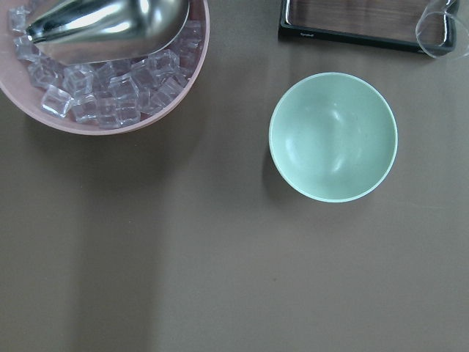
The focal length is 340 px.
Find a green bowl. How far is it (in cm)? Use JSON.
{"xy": [333, 131], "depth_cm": 39.6}
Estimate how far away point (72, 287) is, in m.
0.375
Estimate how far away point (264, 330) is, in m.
0.386
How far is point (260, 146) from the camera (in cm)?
39.8
